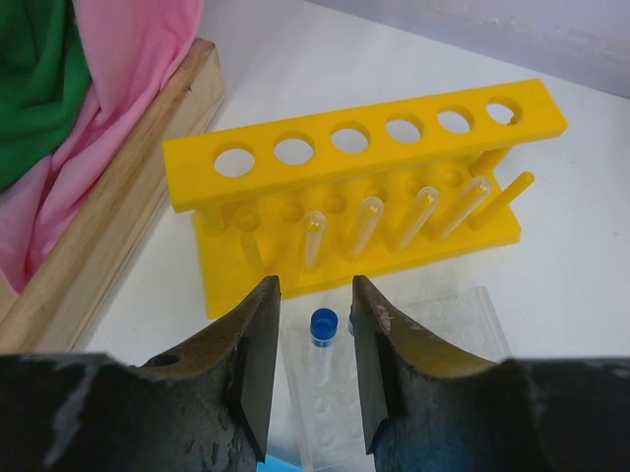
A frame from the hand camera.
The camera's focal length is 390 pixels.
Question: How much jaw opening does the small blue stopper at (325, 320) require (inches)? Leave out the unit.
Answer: 0.5

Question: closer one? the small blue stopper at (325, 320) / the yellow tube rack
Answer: small blue stopper

